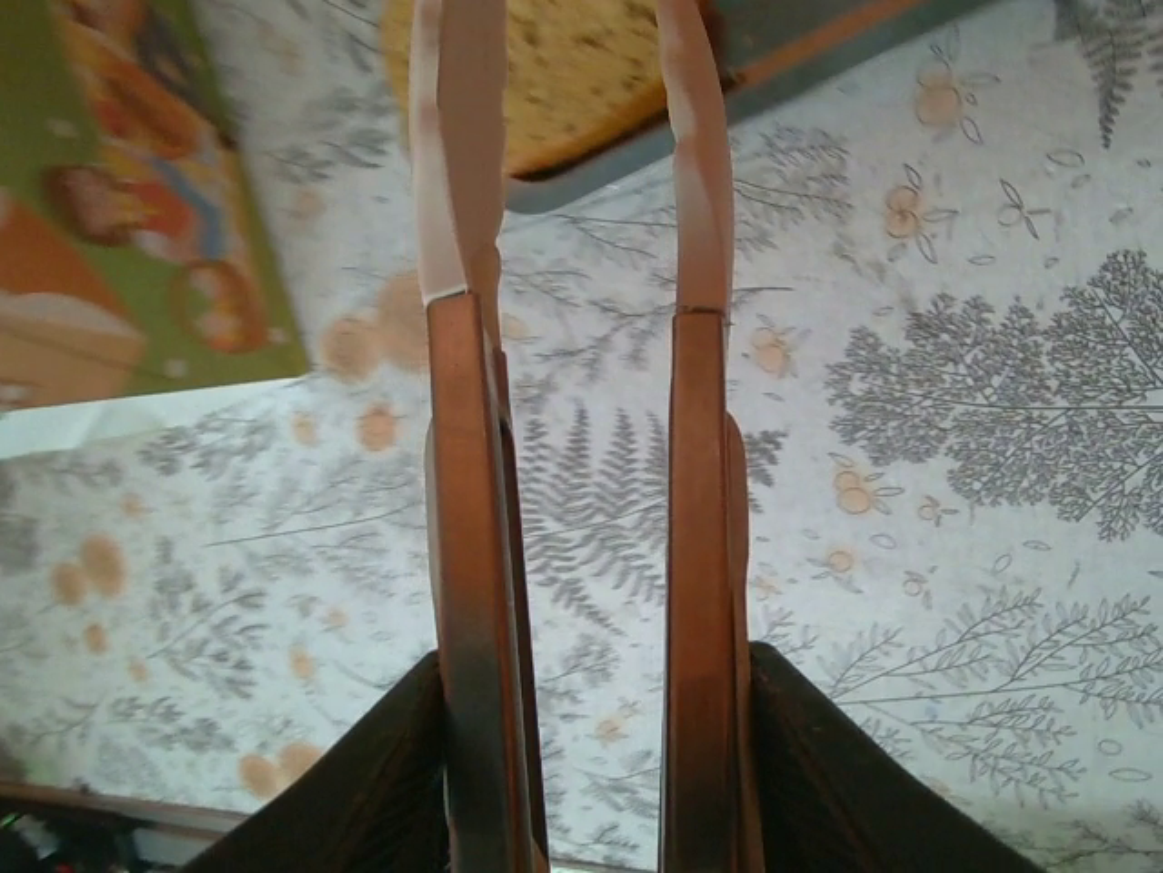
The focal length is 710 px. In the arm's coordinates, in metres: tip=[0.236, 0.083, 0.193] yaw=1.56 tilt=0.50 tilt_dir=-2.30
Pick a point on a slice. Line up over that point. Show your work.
Slice: pixel (573, 73)
Where the gripper would land: (598, 680)
Gap right in the image ~ -0.065 m
Gap up in the image ~ 0.133 m
Image right, in the arm's axes = (cos(yaw), sin(yaw)) = (cos(1.56), sin(1.56)) = (0.011, 1.000)
Image up, in the arm's axes = (-sin(yaw), cos(yaw)) = (-1.000, 0.011)
Move = gap right * image right + gap up * image up = -0.065 * (0.011, 1.000) + 0.133 * (-1.000, 0.011) = (-0.134, -0.064) m
Target = tip + move = (0.236, 0.083) + (-0.134, -0.064) = (0.102, 0.019) m
Distance to move = sqrt((-0.134)**2 + (-0.064)**2) = 0.148 m
Already lined up (within 0.02 m)? 0.148 >= 0.02, so no
